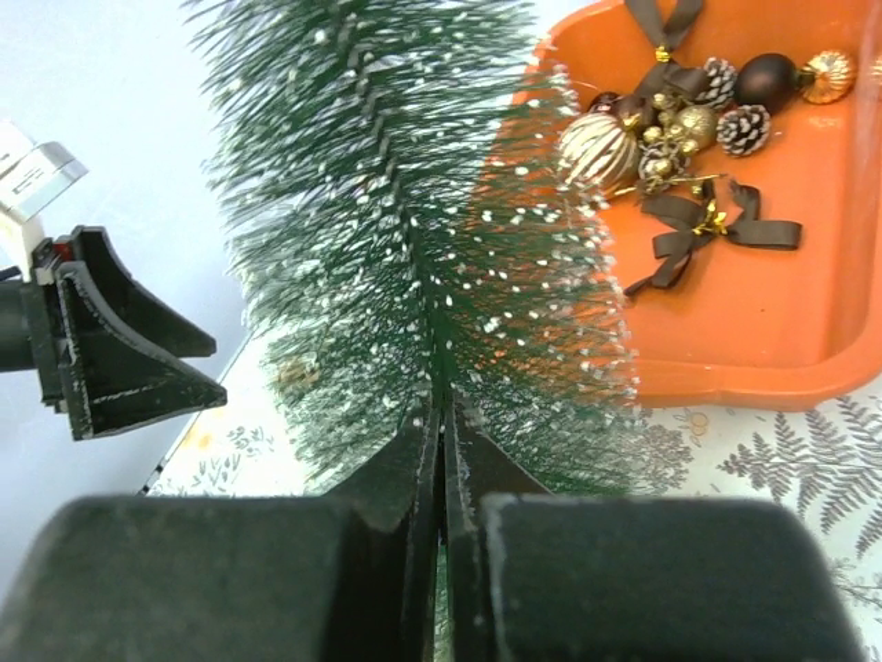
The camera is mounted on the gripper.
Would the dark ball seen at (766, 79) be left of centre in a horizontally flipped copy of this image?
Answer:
Yes
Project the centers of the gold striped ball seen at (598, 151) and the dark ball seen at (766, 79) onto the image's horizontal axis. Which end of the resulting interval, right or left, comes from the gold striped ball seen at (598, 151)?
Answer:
Left
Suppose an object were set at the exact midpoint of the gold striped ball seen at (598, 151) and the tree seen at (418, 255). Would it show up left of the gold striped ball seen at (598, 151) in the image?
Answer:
Yes
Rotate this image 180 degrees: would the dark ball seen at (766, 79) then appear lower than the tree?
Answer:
Yes
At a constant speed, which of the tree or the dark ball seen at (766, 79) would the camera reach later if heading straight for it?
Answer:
The dark ball
